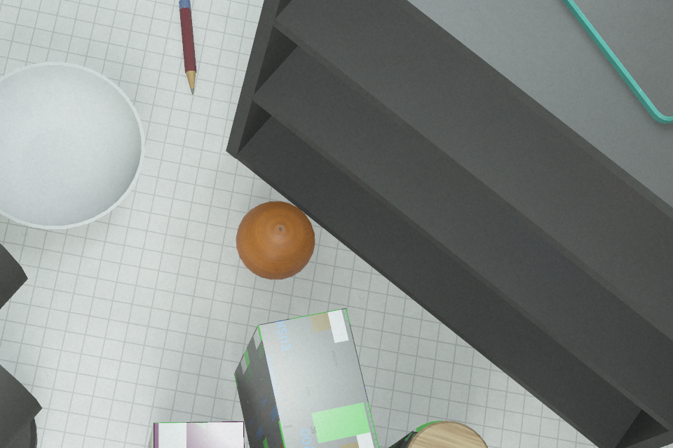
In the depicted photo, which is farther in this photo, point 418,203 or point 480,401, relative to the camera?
point 480,401

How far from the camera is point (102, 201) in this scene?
118.9 centimetres

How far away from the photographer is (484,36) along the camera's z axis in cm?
83.0

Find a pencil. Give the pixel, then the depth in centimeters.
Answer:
(188, 42), 125.5 centimeters

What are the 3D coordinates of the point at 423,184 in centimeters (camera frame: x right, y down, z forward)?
(7.0, -3.2, 109.9)

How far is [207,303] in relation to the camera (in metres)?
1.20

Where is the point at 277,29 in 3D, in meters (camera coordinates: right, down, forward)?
(-0.043, -0.142, 1.002)

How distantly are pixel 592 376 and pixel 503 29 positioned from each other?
0.48 metres

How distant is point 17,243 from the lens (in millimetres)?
1185

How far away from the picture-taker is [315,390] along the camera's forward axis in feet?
3.27

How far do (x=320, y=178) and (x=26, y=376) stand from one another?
1.015 feet

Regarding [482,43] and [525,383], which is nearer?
[482,43]

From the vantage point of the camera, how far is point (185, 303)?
119.4cm

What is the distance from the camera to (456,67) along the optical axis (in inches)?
38.49

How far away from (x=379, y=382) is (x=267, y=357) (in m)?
0.23

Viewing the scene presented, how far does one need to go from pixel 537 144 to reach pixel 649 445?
312 millimetres

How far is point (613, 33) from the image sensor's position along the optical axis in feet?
2.74

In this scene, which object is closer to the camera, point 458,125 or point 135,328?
point 458,125
